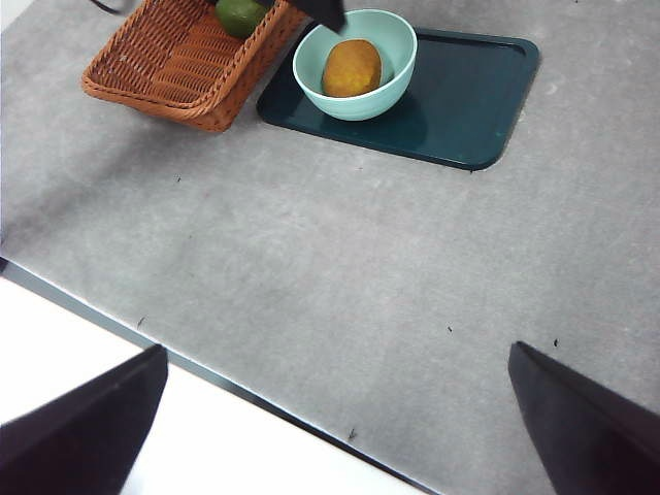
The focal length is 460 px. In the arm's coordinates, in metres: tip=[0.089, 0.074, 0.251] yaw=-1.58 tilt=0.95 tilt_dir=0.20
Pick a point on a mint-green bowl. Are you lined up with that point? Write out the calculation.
Mint-green bowl: pixel (393, 36)
Going straight down, the gripper lands at: (432, 464)
Gap right in the image ≈ 0.004 m
Gap up in the image ≈ 0.386 m
Image right, in the arm's axes = (cos(yaw), sin(yaw)) = (cos(-1.58), sin(-1.58)) = (-0.009, -1.000)
Image up, in the arm's axes = (-sin(yaw), cos(yaw)) = (1.000, -0.009)
Move = gap right × image right + gap up × image up = 0.004 × (-0.009, -1.000) + 0.386 × (1.000, -0.009) = (0.386, -0.007) m
Goal = tip + move = (0.089, 0.074) + (0.386, -0.007) = (0.475, 0.067) m
Length of the move = √(0.386² + (-0.007)²) = 0.386 m
Lined up (within 0.02 m)? 0.386 ≥ 0.02, so no
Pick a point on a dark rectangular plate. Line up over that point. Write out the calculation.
Dark rectangular plate: pixel (455, 116)
Going straight down, the gripper lands at: (432, 464)
Gap right in the image ≈ 0.053 m
Gap up in the image ≈ 0.305 m
Image right, in the arm's axes = (cos(yaw), sin(yaw)) = (cos(-1.58), sin(-1.58)) = (-0.009, -1.000)
Image up, in the arm's axes = (-sin(yaw), cos(yaw)) = (1.000, -0.009)
Move = gap right × image right + gap up × image up = 0.053 × (-0.009, -1.000) + 0.305 × (1.000, -0.009) = (0.305, -0.056) m
Goal = tip + move = (0.089, 0.074) + (0.305, -0.056) = (0.394, 0.018) m
Length of the move = √(0.305² + (-0.056)²) = 0.310 m
Already lined up (within 0.02 m)? 0.310 ≥ 0.02, so no
